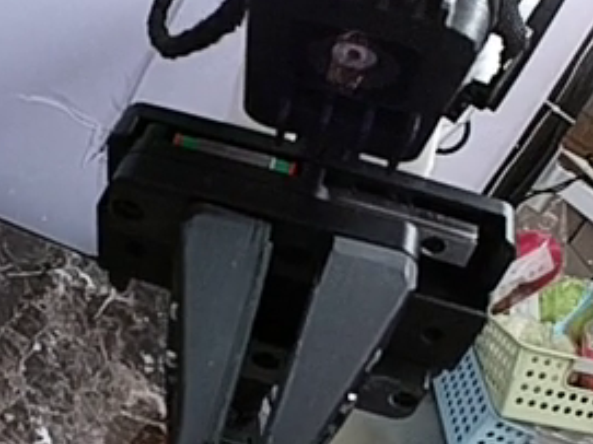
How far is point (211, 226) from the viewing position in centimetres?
16.1

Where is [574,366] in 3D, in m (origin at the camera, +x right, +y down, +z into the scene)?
(0.290, 0.144, 0.732)

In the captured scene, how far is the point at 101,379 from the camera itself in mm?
600

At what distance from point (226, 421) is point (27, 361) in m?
0.464

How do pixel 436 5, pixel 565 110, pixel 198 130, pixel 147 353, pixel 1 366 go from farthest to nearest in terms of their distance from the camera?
1. pixel 565 110
2. pixel 147 353
3. pixel 1 366
4. pixel 198 130
5. pixel 436 5

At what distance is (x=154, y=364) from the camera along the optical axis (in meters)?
0.658

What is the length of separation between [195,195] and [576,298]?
730mm

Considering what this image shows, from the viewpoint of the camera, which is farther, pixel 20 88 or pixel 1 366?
pixel 20 88

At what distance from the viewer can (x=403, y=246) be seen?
0.163 metres

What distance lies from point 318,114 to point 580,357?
2.215ft

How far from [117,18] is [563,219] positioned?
557 millimetres

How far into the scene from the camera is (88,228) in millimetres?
797

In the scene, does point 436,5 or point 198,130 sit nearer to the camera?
point 436,5

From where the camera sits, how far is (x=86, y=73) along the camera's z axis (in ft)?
2.338

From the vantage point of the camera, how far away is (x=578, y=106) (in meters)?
0.796

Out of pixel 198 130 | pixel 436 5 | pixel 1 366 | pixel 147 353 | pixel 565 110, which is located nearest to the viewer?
pixel 436 5

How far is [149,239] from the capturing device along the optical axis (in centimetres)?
18.1

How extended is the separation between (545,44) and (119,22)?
450mm

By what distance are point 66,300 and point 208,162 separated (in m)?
0.530

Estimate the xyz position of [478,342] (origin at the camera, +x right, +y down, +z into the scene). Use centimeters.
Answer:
(21.2, 13.6, 84.6)

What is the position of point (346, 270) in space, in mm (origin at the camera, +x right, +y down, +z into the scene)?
(11, 10, 158)

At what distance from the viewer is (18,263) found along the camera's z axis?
66.2 cm
